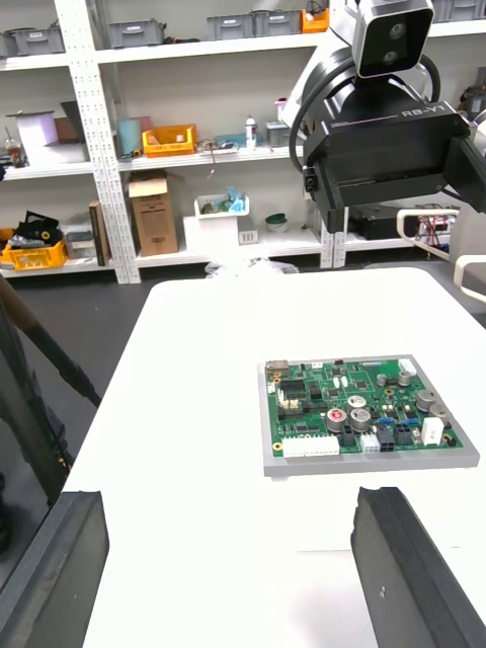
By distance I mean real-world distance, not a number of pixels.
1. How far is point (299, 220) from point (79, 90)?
approximately 1.61 m
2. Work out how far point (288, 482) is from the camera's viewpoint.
approximately 0.39 m
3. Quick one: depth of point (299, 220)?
approximately 2.92 m
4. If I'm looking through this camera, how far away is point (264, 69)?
approximately 2.43 m
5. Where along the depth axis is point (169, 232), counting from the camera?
approximately 2.62 m
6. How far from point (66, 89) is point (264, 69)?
approximately 1.21 m
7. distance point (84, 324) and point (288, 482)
approximately 2.13 m
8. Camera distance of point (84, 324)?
approximately 2.30 m
